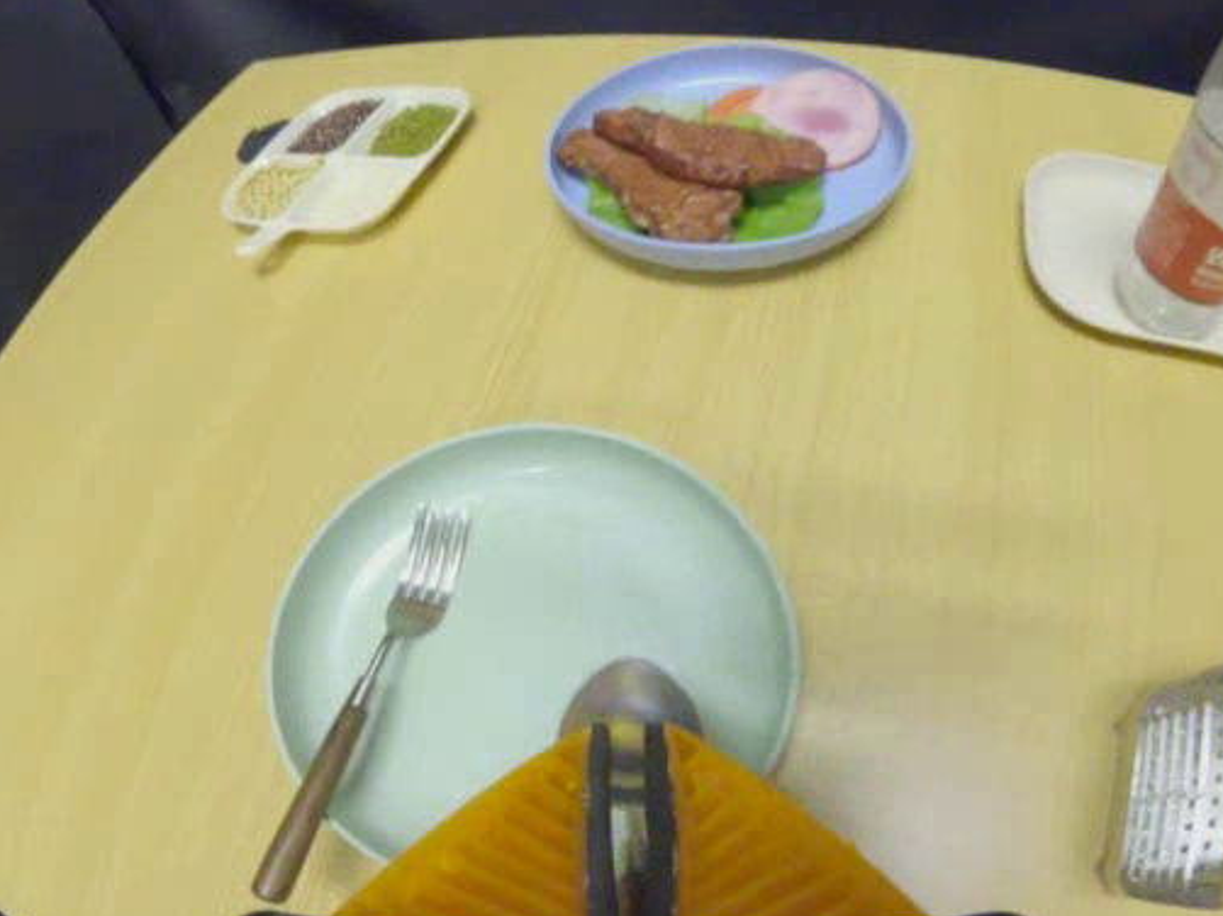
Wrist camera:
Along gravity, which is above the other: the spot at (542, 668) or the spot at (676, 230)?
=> the spot at (676, 230)
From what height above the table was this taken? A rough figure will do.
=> 29 cm
